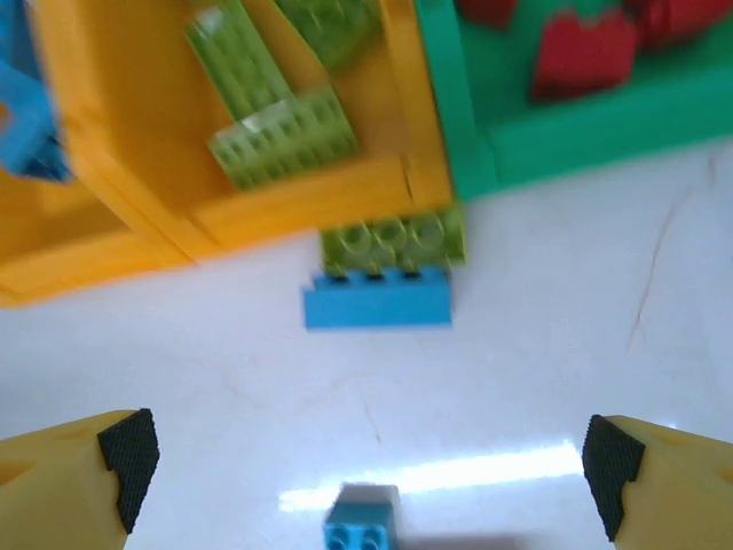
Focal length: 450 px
<question>In a Cartesian frame with y pointing up over the image, would subtracting the y of the lime green lego seen at column 299, row 134 from the y of the blue lego seen at column 393, row 298 give a negative or positive number?</question>
<answer>negative</answer>
<question>When handing tools across in bottom-to-top image order, which of the blue lego seen at column 393, row 298 or the lime green lego seen at column 299, row 134 passes over last?</question>
<answer>the lime green lego</answer>
